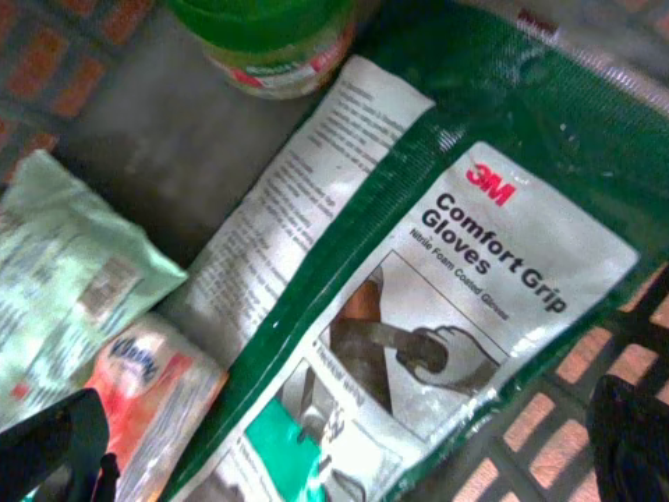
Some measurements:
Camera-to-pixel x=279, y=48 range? About 14.4 cm.
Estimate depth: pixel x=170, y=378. Roughly 16.9 cm from the viewpoint.
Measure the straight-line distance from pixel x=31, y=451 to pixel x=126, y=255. My estimate is 12.6 cm.
